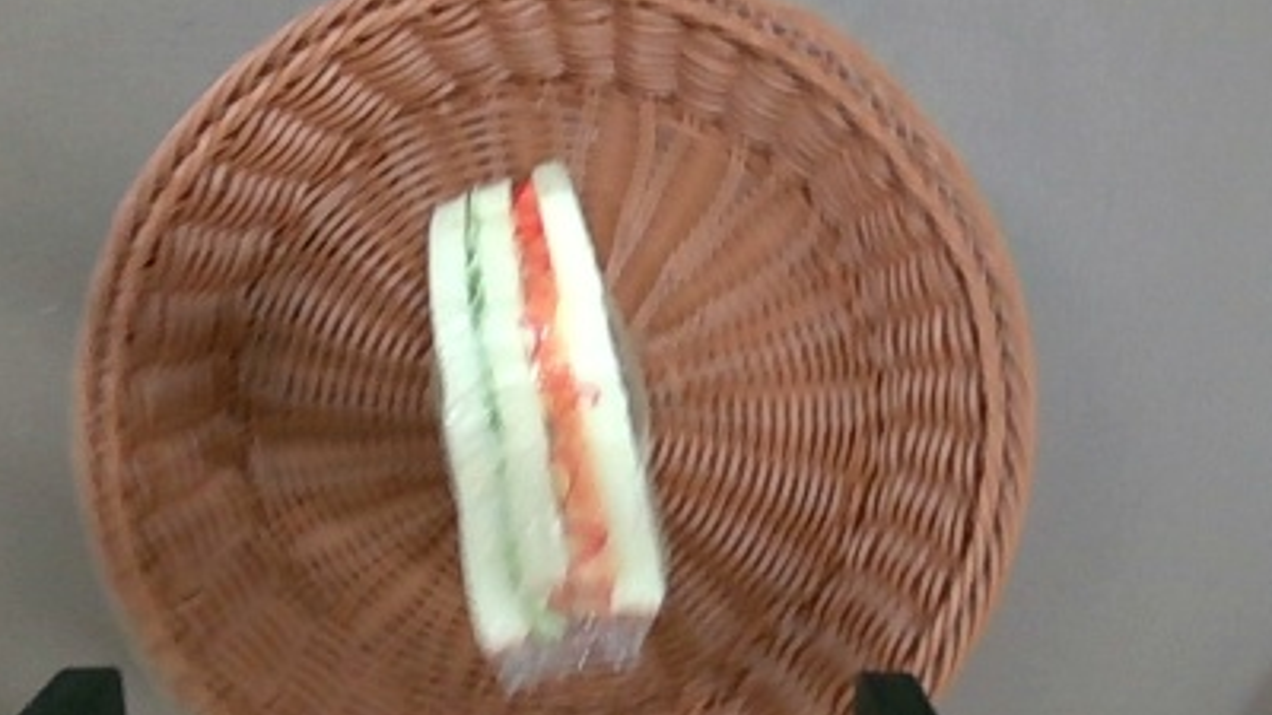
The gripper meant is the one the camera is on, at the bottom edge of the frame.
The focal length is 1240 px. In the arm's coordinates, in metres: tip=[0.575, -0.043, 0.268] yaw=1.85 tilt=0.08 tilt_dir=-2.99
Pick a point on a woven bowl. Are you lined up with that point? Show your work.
Woven bowl: at (265, 471)
Where the gripper would land: (534, 442)
Error right in the image: about -0.096 m
Error up in the image: about -0.029 m
Image right, in the arm's axes = (cos(yaw), sin(yaw)) = (cos(1.85), sin(1.85)) = (-0.276, 0.961)
Image up, in the arm's axes = (-sin(yaw), cos(yaw)) = (-0.961, -0.276)
Move = error right * image right + error up * image up = -0.096 * (-0.276, 0.961) + (-0.029) * (-0.961, -0.276) = (0.054, -0.084) m
Target = tip + move = (0.575, -0.043) + (0.054, -0.084) = (0.629, -0.127) m
Distance to move = sqrt(0.054^2 + (-0.084)^2) = 0.100 m
Lined up (within 0.02 m)? 0.100 >= 0.02, so no
